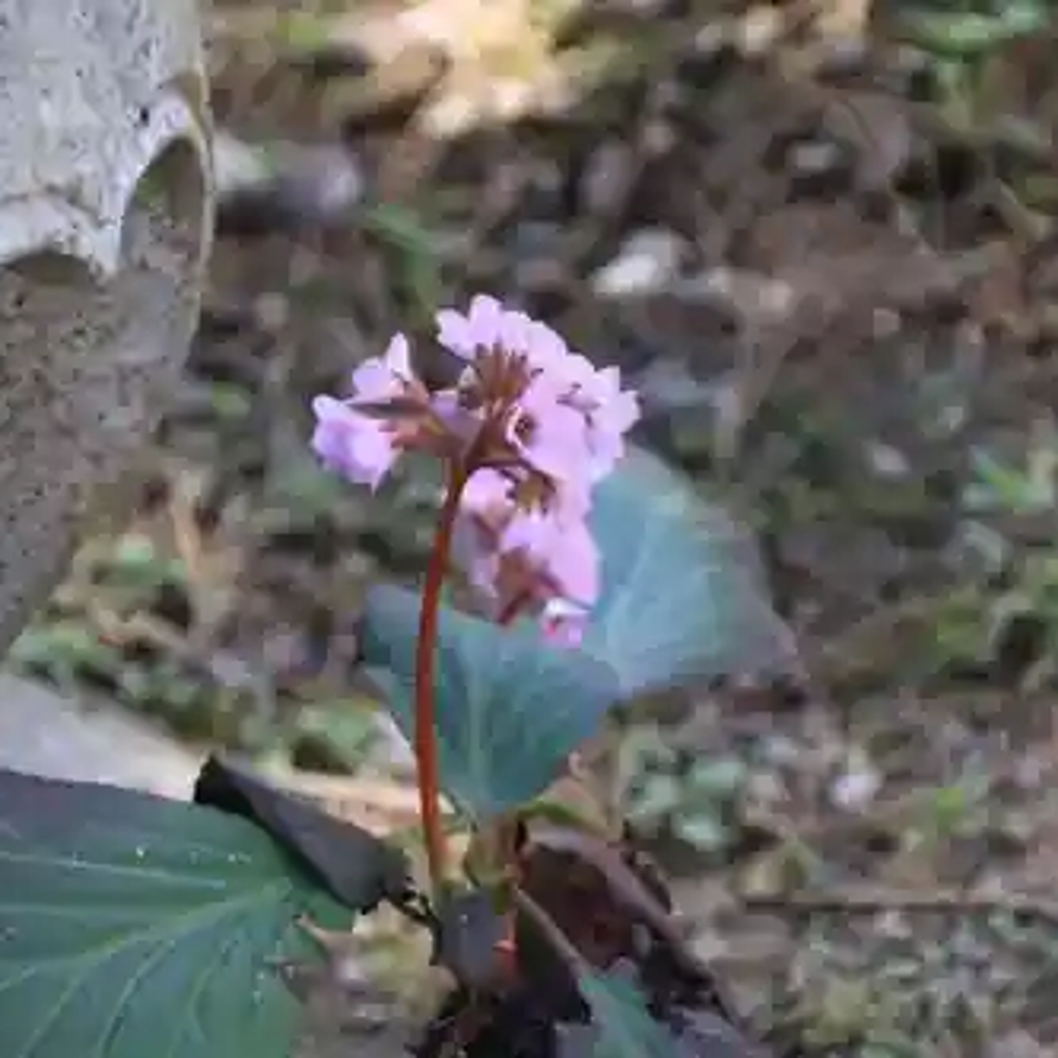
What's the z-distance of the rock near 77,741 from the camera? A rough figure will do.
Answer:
70 in
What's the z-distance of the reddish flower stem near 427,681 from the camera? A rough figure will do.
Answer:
51 in
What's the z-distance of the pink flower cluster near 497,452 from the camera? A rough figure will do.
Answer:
50 in
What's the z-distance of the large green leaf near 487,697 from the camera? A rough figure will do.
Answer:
53 in
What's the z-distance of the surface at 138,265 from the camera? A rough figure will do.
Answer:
52 in
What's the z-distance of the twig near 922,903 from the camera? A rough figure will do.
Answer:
66 in
